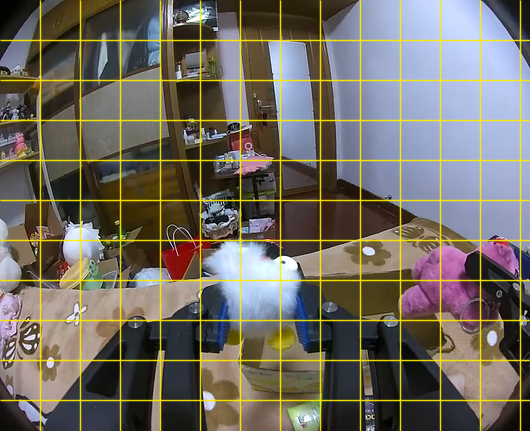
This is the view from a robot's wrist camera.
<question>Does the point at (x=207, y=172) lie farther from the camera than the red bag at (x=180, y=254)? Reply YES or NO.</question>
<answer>YES.</answer>
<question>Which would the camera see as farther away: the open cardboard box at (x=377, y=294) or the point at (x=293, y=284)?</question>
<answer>The open cardboard box at (x=377, y=294).</answer>
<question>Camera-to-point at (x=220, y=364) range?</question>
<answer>26.5 centimeters.</answer>
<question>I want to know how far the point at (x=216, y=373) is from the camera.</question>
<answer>24.8 centimeters.</answer>
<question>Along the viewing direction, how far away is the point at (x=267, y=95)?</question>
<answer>167.9 centimeters.</answer>
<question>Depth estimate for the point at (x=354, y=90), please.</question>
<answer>153.4 centimeters.</answer>
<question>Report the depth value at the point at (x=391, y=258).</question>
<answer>42.5 centimeters.</answer>
